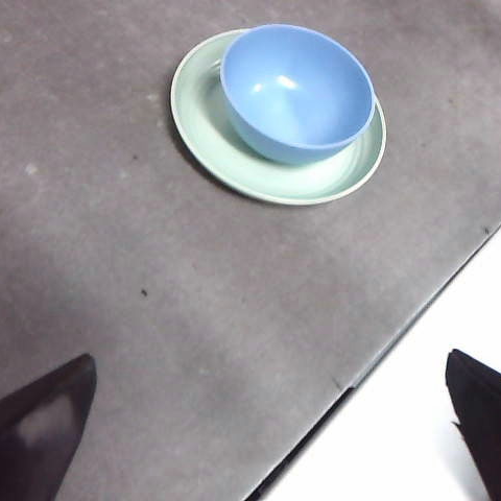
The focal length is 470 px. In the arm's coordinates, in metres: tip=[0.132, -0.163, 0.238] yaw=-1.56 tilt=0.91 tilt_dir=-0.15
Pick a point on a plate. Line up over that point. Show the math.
Plate: at (203, 121)
Where the gripper would land: (209, 467)
Error right in the image ≈ -0.025 m
Error up in the image ≈ 0.283 m
Image right, in the arm's axes = (cos(yaw), sin(yaw)) = (cos(-1.56), sin(-1.56)) = (0.011, -1.000)
Image up, in the arm's axes = (-sin(yaw), cos(yaw)) = (1.000, 0.011)
Move = error right × image right + error up × image up = -0.025 × (0.011, -1.000) + 0.283 × (1.000, 0.011) = (0.283, 0.028) m
New position = tip + move = (0.132, -0.163) + (0.283, 0.028) = (0.415, -0.135) m
Distance to move = √(0.283² + 0.028²) = 0.284 m
Lined up before the move (within 0.02 m)? 0.284 ≥ 0.02, so no
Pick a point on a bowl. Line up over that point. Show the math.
Bowl: at (294, 91)
Where the gripper would land: (209, 467)
Error right in the image ≈ 0.061 m
Error up in the image ≈ 0.335 m
Image right, in the arm's axes = (cos(yaw), sin(yaw)) = (cos(-1.56), sin(-1.56)) = (0.011, -1.000)
Image up, in the arm's axes = (-sin(yaw), cos(yaw)) = (1.000, 0.011)
Move = error right × image right + error up × image up = 0.061 × (0.011, -1.000) + 0.335 × (1.000, 0.011) = (0.336, -0.057) m
New position = tip + move = (0.132, -0.163) + (0.336, -0.057) = (0.468, -0.220) m
Distance to move = √(0.336² + (-0.057)²) = 0.341 m
Lined up before the move (within 0.02 m)? 0.341 ≥ 0.02, so no
